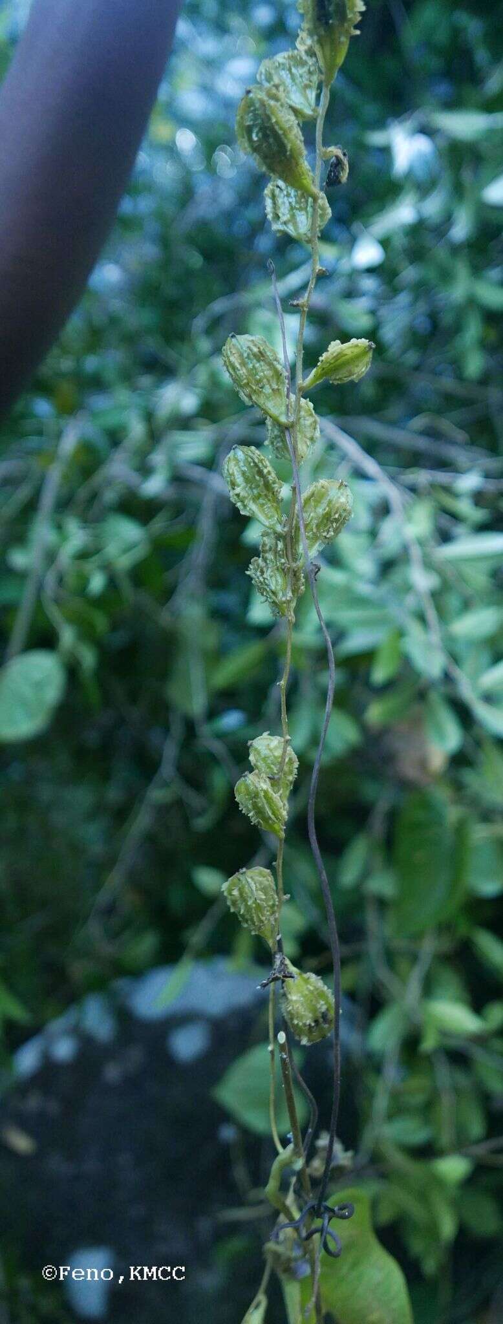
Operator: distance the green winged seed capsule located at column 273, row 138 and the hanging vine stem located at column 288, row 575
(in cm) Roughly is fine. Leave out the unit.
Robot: 9
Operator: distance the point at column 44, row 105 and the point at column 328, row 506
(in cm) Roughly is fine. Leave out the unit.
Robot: 20
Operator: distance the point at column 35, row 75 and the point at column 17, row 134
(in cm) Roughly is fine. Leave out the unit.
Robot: 2
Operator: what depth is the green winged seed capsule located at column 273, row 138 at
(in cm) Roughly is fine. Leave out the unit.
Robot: 25
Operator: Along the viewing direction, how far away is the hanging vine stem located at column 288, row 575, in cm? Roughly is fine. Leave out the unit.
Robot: 26
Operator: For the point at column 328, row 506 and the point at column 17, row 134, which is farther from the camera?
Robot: point at column 17, row 134
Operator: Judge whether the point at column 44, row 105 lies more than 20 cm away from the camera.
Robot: yes
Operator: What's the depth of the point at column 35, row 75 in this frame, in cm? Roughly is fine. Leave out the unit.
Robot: 39
